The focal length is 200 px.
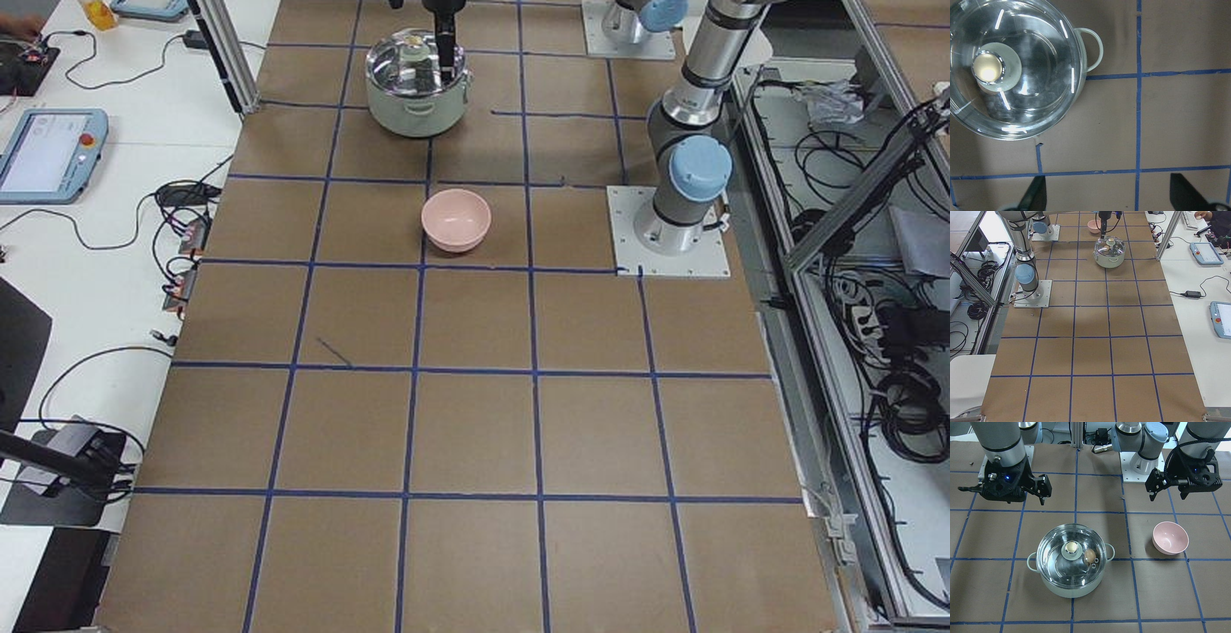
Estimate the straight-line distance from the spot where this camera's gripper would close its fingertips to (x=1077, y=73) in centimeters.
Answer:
20.8

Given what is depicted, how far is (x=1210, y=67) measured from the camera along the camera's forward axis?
452mm

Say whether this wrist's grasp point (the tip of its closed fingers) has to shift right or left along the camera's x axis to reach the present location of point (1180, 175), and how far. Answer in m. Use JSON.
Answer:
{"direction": "right", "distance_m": 0.049}

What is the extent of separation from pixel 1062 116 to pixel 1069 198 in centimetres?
28.5

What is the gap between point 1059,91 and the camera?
0.40 m

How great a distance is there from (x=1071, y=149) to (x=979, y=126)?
0.22 meters

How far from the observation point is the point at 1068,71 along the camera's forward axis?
1.229 feet

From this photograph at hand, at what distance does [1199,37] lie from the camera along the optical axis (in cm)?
43.8

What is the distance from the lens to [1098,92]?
468 mm

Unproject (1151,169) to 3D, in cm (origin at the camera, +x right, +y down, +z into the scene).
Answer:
(15.0, 15.9, 50.9)

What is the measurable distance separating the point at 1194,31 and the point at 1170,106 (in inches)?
6.65

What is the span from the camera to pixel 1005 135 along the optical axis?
36.2cm

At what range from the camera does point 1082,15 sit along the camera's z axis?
1.417 feet

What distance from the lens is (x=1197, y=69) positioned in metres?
0.45

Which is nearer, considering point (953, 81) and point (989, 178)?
point (953, 81)

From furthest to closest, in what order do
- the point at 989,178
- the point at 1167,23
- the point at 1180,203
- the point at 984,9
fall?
1. the point at 989,178
2. the point at 1167,23
3. the point at 984,9
4. the point at 1180,203

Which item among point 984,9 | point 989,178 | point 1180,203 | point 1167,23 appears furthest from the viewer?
point 989,178

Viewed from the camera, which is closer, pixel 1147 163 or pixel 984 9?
pixel 984 9

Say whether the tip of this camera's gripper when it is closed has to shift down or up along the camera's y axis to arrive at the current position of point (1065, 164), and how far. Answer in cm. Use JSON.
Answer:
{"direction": "down", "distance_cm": 8.9}

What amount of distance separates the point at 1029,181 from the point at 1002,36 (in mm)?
349

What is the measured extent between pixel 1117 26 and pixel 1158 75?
0.14 metres

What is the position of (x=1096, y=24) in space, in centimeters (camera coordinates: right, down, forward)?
(1.2, -17.3, 43.6)

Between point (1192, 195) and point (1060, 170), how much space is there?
435 millimetres

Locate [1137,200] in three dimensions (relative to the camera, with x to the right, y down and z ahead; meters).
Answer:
(0.120, 0.245, 0.528)

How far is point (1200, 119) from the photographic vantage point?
0.48 metres

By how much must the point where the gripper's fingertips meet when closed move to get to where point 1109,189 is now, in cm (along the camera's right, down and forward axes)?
(3.6, 15.7, 36.2)

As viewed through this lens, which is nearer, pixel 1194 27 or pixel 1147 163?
pixel 1194 27
